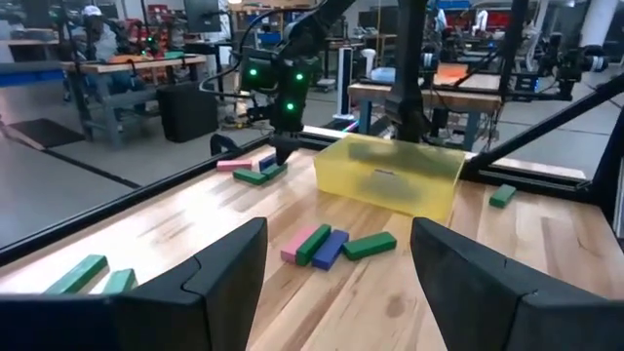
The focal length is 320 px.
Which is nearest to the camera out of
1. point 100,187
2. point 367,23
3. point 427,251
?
point 427,251

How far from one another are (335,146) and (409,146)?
6.26 inches

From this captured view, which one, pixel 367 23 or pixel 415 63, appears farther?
pixel 367 23

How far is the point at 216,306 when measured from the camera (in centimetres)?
6.3

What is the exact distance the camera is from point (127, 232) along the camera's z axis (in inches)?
19.12

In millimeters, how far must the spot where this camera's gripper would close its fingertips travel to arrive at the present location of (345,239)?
352

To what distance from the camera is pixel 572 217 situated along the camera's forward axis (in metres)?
0.534

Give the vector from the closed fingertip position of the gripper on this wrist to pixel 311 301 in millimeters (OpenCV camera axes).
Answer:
(-13, 123, 254)

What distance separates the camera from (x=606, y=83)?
1.652ft

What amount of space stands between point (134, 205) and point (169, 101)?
3.262 m

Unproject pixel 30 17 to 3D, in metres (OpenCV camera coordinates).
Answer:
(-3.355, -1.909, 3.715)

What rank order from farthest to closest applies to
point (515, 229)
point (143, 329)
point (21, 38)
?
1. point (21, 38)
2. point (515, 229)
3. point (143, 329)

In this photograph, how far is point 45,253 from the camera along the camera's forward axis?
43.9 cm

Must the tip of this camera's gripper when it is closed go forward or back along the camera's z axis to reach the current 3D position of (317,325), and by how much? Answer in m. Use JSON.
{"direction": "forward", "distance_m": 0.226}

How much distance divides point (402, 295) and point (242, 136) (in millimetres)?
3512

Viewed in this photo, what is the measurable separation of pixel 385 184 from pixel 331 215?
0.106 meters

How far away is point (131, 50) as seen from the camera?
3.510 metres

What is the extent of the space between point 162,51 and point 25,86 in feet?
6.652

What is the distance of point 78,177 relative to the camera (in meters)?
2.723

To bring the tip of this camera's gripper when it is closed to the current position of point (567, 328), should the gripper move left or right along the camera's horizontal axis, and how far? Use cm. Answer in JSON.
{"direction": "right", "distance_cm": 3.1}

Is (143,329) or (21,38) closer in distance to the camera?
(143,329)

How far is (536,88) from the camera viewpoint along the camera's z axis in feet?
5.588

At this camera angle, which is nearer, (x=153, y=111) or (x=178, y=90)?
(x=178, y=90)

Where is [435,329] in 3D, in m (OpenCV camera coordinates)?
(0.128, 0.159, 0.332)

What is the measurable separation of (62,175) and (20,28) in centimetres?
234.8

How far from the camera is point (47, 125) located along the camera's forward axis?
3927mm

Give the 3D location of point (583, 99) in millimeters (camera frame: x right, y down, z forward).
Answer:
(450, -131, 523)
